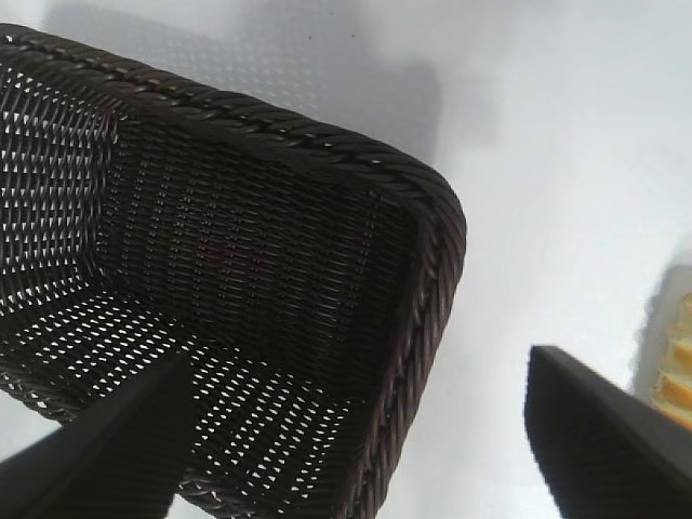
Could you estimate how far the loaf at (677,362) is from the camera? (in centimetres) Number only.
25.0

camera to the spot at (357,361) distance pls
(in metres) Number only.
0.322

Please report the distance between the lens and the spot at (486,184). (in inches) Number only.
11.7

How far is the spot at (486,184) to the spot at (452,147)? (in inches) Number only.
1.1

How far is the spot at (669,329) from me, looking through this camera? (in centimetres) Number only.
27.2

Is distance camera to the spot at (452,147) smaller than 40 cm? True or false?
true

